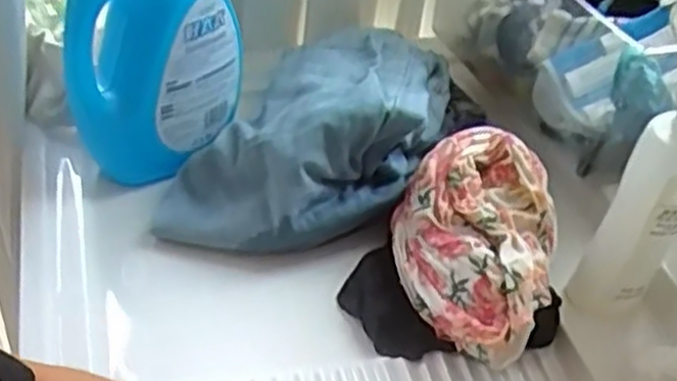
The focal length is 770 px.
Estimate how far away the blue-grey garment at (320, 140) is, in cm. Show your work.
Edge pixels: (408, 39), (212, 249)
Actual size ≈ 27.1 cm
Size in the image = √((408 − 212)² + (249 − 39)²) = 287 px
Depth = focal length × actual size ÷ size in the image = 770 × 27.1 ÷ 287 = 72.7 cm
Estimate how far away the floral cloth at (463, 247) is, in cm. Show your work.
Edge pixels: (493, 126), (494, 369)
Actual size ≈ 19.4 cm
Size in the image = √((494 − 493)² + (369 − 126)²) = 243 px
Depth = focal length × actual size ÷ size in the image = 770 × 19.4 ÷ 243 = 61.5 cm
